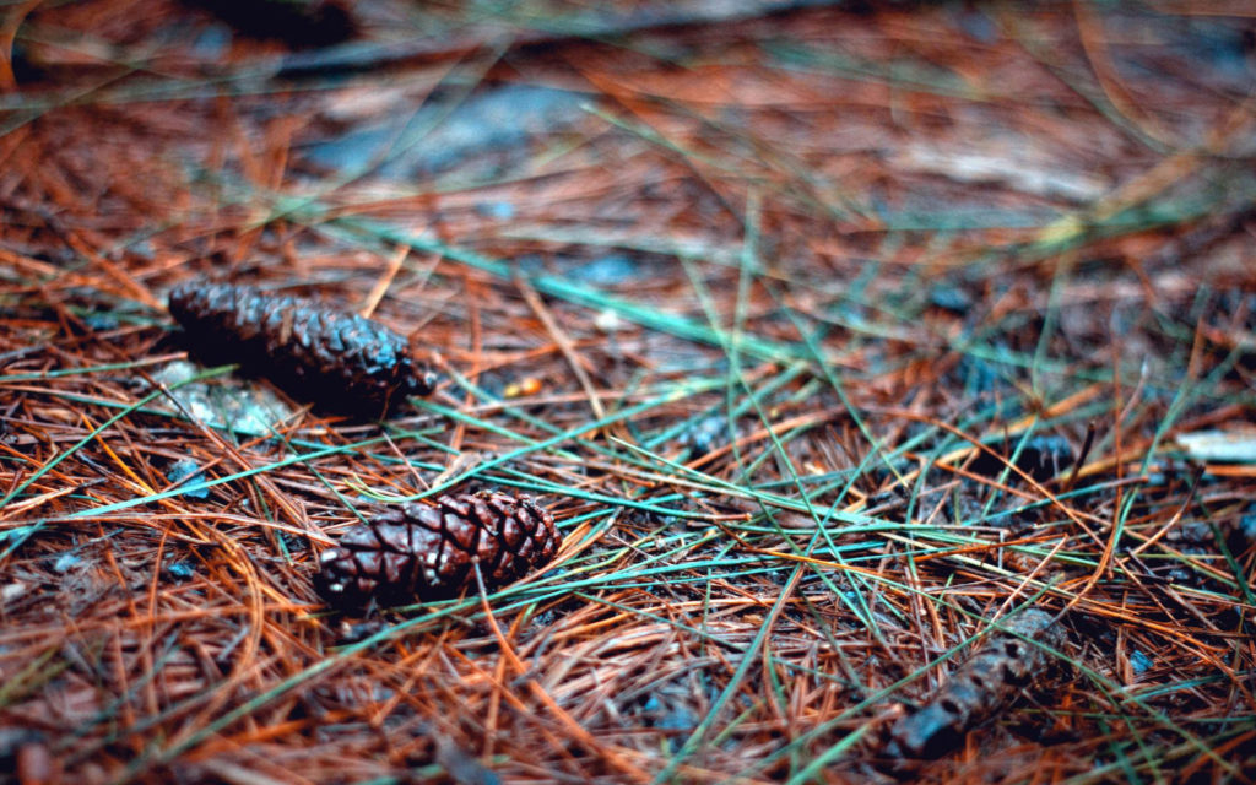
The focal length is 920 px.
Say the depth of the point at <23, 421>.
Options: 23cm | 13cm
23cm
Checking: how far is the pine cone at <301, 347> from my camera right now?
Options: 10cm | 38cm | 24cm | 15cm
24cm
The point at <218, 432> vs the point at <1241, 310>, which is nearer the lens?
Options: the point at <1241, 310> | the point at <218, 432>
the point at <218, 432>
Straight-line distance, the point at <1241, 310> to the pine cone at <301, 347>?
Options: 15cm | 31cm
31cm
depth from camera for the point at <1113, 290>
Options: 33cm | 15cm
33cm
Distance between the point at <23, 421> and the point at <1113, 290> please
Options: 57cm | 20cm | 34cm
34cm
